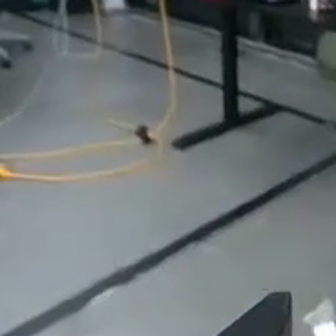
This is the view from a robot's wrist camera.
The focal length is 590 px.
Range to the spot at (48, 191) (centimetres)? 274.6 centimetres.
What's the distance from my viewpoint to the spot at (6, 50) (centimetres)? Somewhere near 439.5 centimetres.
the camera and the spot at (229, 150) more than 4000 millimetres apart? No.
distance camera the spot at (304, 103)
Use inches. 139.1 inches from the camera.
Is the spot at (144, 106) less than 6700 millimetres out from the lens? Yes.
